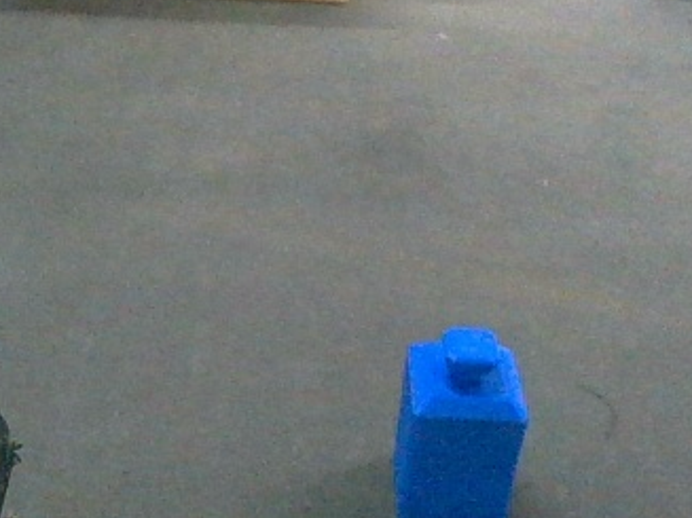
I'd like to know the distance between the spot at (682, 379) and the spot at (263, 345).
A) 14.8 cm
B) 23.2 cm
B)
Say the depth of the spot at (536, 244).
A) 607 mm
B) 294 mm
A)
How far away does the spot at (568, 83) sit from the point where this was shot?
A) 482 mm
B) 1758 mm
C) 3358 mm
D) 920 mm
D)
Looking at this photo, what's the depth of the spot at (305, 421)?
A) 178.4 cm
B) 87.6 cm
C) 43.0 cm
C)
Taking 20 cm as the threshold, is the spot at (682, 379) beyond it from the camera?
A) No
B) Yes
B)
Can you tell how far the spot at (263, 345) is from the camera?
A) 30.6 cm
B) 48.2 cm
B)
